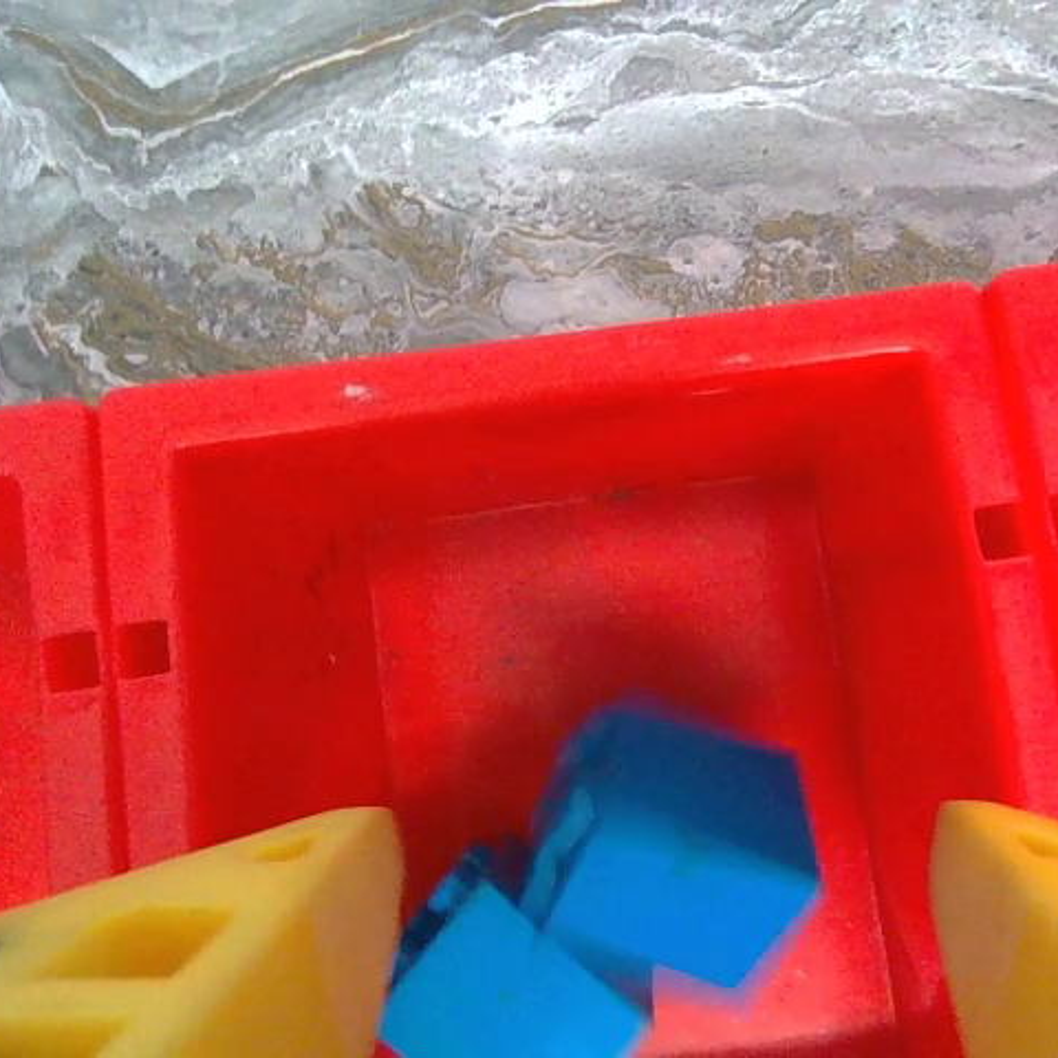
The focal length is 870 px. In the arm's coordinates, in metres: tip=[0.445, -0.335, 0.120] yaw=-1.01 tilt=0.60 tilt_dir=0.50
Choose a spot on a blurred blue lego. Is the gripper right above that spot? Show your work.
Blurred blue lego: pixel (684, 851)
Spot straight below the gripper: (650, 795)
Gap right in the image ≈ 0.005 m
Gap up in the image ≈ -0.008 m
Image right, in the arm's axes = (cos(yaw), sin(yaw)) = (cos(-1.01), sin(-1.01)) = (0.532, -0.847)
Image up, in the arm's axes = (-sin(yaw), cos(yaw)) = (0.847, 0.532)
Move = gap right * image right + gap up * image up = 0.005 * (0.532, -0.847) + (-0.008) * (0.847, 0.532) = (-0.004, -0.008) m
Target = tip + move = (0.445, -0.335) + (-0.004, -0.008) = (0.441, -0.343) m
Distance to move = sqrt((-0.004)^2 + (-0.008)^2) = 0.009 m
Lined up (within 0.02 m)? 0.009 < 0.02, so yes
